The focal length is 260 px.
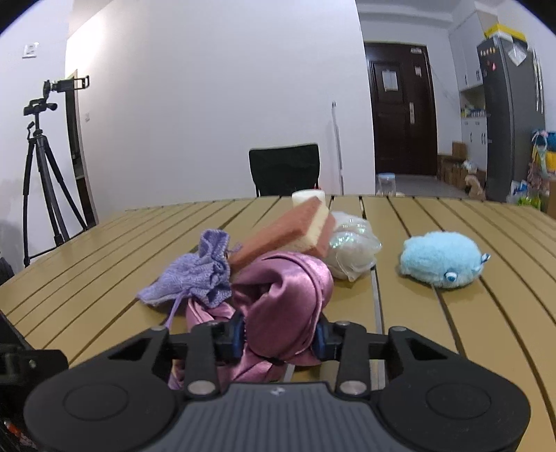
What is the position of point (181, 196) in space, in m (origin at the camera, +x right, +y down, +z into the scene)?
(-0.828, -0.463, 2.037)

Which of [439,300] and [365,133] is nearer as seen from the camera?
[439,300]

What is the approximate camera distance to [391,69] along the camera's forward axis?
9.496 ft

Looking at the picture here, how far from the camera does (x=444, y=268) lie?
0.194 meters

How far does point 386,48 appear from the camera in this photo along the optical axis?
275.3 centimetres

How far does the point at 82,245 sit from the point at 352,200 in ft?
1.989

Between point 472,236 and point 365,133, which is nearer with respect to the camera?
point 472,236

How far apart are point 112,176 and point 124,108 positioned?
0.712 m

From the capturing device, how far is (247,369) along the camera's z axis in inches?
4.49

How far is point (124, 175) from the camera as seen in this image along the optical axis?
210.4cm

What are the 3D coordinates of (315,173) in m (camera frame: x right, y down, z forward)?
(0.181, -0.390, 1.242)

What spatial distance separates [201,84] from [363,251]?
198.3cm

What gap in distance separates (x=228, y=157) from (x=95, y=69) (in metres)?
2.001

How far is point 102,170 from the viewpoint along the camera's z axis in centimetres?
216.3

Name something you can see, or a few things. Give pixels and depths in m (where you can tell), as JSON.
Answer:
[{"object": "sponge", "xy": [288, 233], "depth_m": 0.184}, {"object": "purple knit pouch", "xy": [195, 275]}, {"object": "slatted desk", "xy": [434, 330], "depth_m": 0.162}]

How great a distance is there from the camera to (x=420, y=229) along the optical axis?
1.115 ft

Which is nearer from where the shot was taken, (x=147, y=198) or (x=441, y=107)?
(x=147, y=198)

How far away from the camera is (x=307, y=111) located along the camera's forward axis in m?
1.533
